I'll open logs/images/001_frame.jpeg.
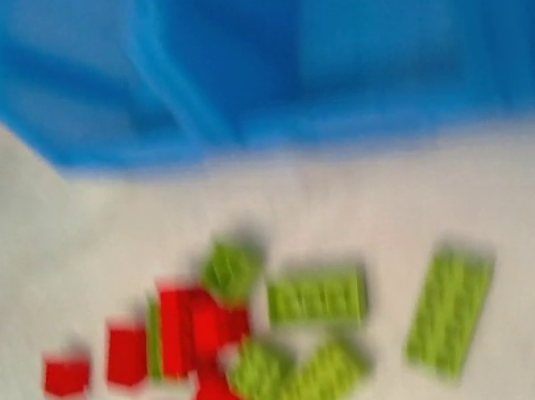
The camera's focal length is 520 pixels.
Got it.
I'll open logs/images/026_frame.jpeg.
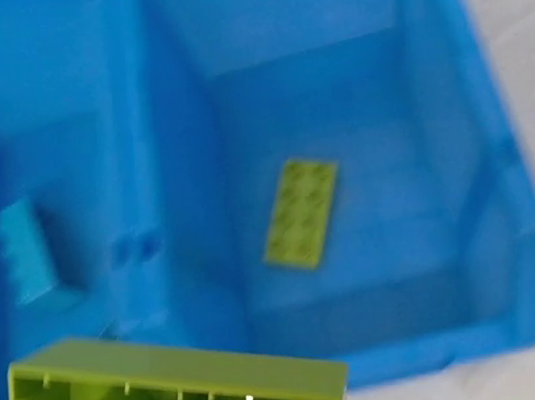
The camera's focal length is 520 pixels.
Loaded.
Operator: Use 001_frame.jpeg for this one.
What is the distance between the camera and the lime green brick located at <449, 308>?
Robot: Roughly 27.4 cm.
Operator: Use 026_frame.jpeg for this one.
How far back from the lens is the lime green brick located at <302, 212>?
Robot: Roughly 30.2 cm.
